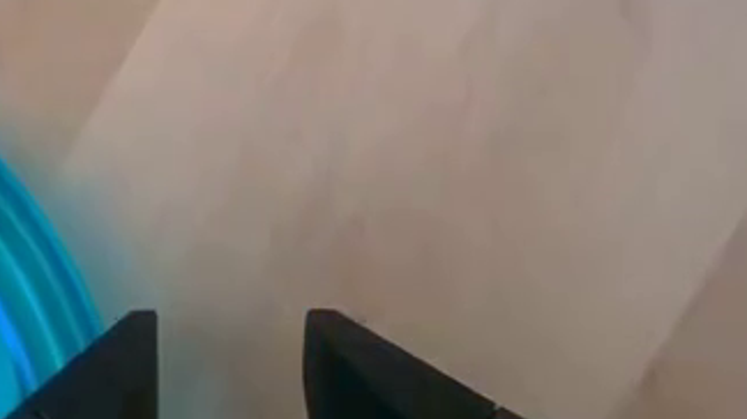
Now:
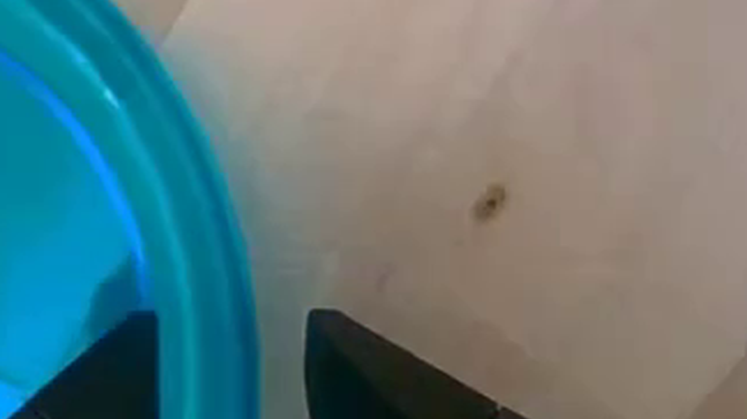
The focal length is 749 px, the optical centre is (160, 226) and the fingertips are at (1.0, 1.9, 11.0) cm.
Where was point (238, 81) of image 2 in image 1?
[120, 223]
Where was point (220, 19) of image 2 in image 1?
[103, 165]
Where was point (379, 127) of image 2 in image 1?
[252, 263]
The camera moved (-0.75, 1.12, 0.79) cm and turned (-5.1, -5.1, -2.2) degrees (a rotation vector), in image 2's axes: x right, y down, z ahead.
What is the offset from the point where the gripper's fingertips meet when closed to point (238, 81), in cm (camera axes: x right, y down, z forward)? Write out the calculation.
In image 1: (120, 223)
Lens distortion: small
Without the rotation = (120, 223) rotated by (5.1, 5.1, 2.2) degrees = (188, 156)
Disparity in y = 156 - 81 = 75 px
Pixels from centre = 156 - 226 = -70 px
Depth = (focal length · move down - pixels from centre · move ahead) / disparity = (749 · 1.12 - (-70) · 0.79) / 75 = (838.88 - (-55.3)) / 75 = 894.18 / 75 = 11.9 cm
Right of the camera = (x - centre x) · depth / focal length = (238 - 160) · 11.9 / 749 = 1.2 cm
Down from the camera = (y - centre y) · depth / focal length = (81 - 226) · 11.9 / 749 = -2.3 cm
Offset = (right, down, depth) - fingertips = (1.2, -2.3, 11.9) - (1.0, 1.9, 11.0) = (0.2, -4.2, 0.9) cm
Between the fingers? no
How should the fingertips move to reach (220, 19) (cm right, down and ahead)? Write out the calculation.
In image 1: (103, 165)
Lens distortion: small
Without the rotation = (103, 165) rotated by (5.1, 5.1, 2.2) degrees = (173, 97)
Disparity in y = 97 - 19 = 78 px
Pixels from centre = 97 - 226 = -129 px
Depth = (focal length · move down - pixels from centre · move ahead) / disparity = (749 · 1.12 - (-129) · 0.79) / 78 = (838.88 - (-101.91)) / 78 = 940.79 / 78 = 12.1 cm
Right of the camera = (x - centre x) · depth / focal length = (220 - 160) · 12.1 / 749 = 1.0 cm
Down from the camera = (y - centre y) · depth / focal length = (19 - 226) · 12.1 / 749 = -3.3 cm
Offset = (right, down, depth) - fingertips = (1.0, -3.3, 12.1) - (1.0, 1.9, 11.0) = (0.0, -5.2, 1.1) cm
Between the fingers? no
